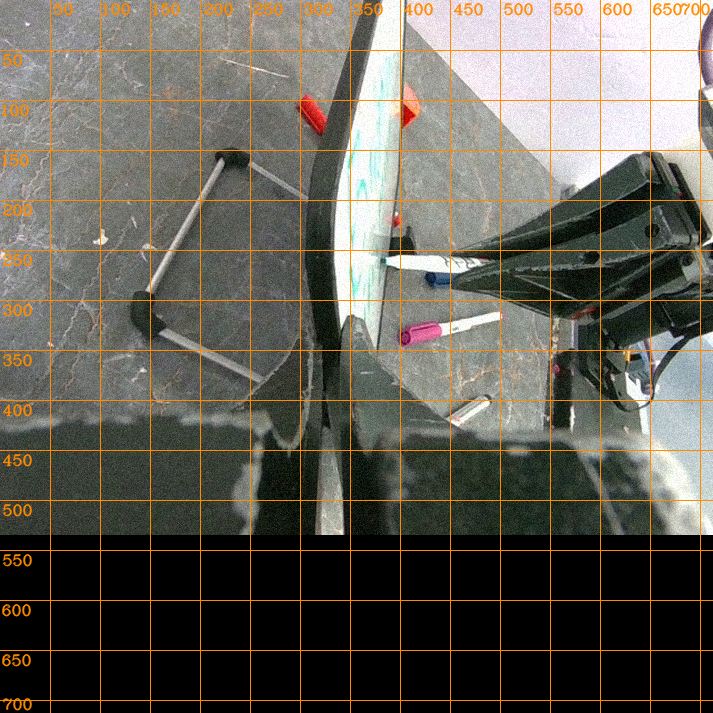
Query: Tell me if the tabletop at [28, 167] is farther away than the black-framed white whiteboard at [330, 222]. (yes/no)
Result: yes
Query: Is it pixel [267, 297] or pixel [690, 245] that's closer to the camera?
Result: It's pixel [690, 245].
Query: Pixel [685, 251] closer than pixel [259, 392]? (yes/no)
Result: no
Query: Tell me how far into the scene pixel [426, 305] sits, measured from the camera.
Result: That's 40.1 cm.
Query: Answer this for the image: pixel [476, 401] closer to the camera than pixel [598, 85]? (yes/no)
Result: yes
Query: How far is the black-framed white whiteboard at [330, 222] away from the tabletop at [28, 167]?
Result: It's about 22.4 cm.
